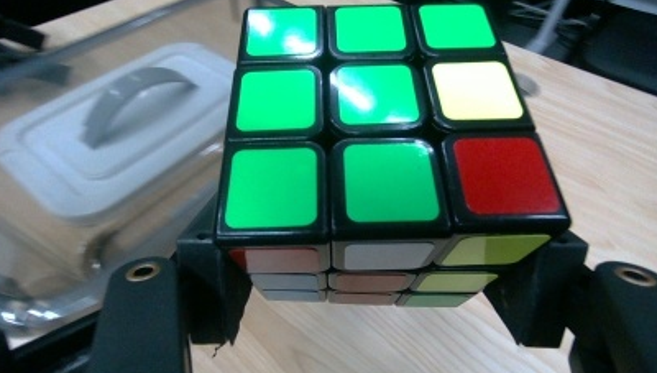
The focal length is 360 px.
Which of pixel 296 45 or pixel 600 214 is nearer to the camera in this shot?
pixel 296 45

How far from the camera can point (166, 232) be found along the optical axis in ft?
0.924

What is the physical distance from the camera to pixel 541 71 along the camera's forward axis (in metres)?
0.442

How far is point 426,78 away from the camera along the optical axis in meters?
0.063

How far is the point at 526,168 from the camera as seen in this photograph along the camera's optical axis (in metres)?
0.055

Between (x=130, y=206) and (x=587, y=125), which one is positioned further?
(x=587, y=125)

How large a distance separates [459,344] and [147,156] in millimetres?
305

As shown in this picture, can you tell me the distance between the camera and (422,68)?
0.064m

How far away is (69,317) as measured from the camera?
238 mm

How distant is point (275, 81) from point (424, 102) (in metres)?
0.026

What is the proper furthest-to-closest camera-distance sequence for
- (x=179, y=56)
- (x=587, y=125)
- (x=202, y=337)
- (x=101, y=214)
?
1. (x=179, y=56)
2. (x=587, y=125)
3. (x=101, y=214)
4. (x=202, y=337)

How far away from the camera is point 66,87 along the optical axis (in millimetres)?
393

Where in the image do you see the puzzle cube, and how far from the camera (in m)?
(381, 155), 0.057 m

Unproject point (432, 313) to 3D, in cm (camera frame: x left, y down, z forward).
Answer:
(-7.3, 8.8, 24.8)

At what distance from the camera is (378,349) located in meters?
0.232

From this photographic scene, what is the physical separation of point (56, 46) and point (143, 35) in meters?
0.104

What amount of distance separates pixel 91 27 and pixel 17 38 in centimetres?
8.5

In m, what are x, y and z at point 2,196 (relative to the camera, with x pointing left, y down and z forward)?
(0.277, 0.008, 0.299)
